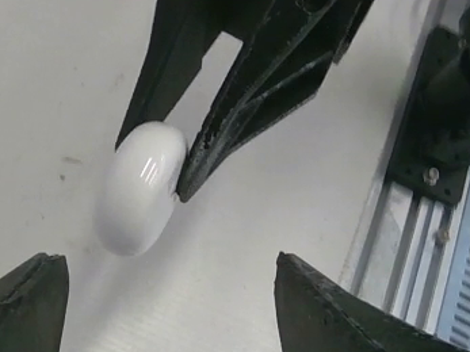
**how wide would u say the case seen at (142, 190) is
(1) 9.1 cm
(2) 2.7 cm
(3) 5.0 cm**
(2)

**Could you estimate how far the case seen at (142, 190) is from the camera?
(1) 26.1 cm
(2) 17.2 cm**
(2)

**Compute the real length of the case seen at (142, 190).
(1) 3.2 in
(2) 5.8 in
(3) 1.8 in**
(3)

